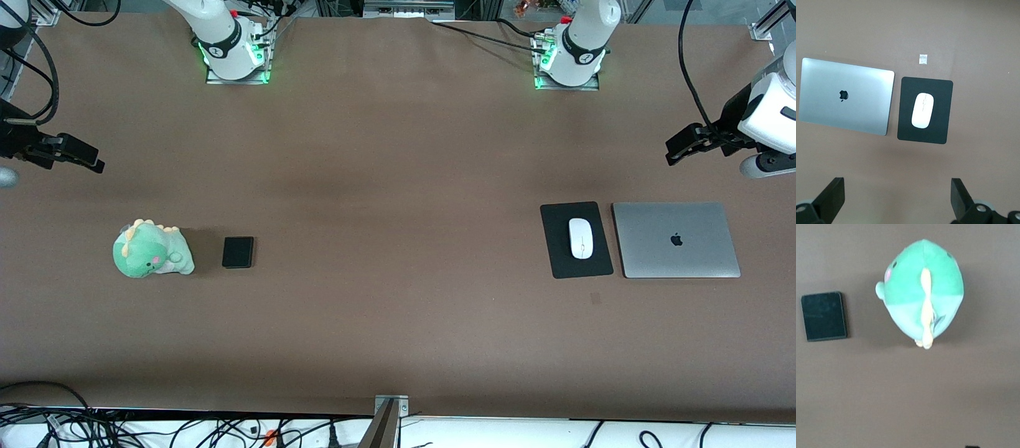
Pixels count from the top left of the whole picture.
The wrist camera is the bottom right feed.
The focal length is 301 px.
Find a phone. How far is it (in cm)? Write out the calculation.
Position in the image: (823, 317)
Opposite edges: (821, 293), (827, 339)
Size in the image = √((827 - 821)² + (339 - 293)²) = 46 px
Actual size ≈ 8.5 cm
Distance = focal length × actual size / size in the image = 301 × 8.5 / 46 = 55.6 cm
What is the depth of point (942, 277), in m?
0.356
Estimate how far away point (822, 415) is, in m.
0.578
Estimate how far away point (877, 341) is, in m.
0.550
